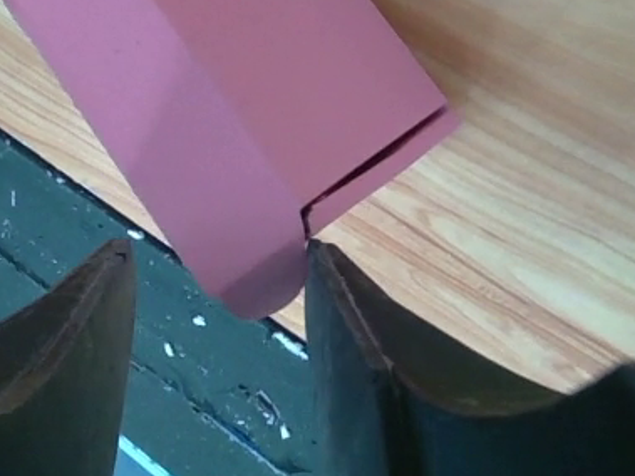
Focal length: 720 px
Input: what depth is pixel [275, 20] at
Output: 15.3 centimetres
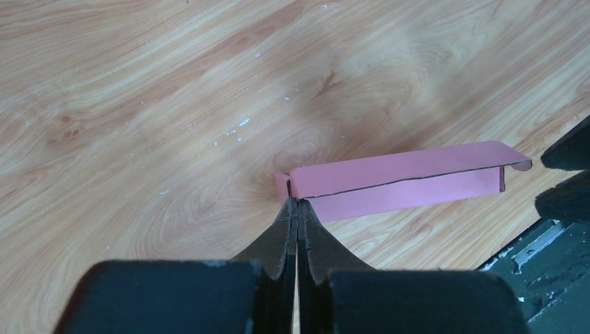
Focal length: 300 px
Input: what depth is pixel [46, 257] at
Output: 21.0 centimetres
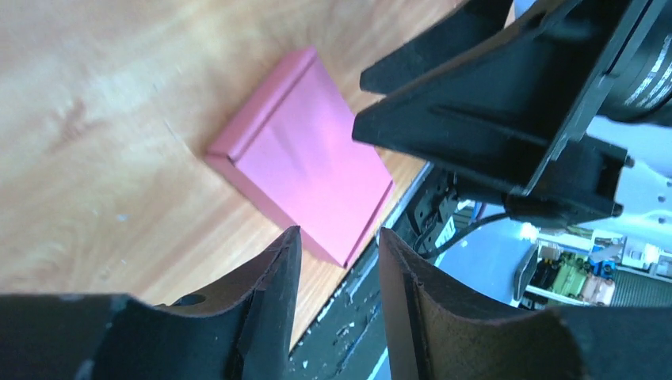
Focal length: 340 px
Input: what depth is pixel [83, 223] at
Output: 14.8 centimetres
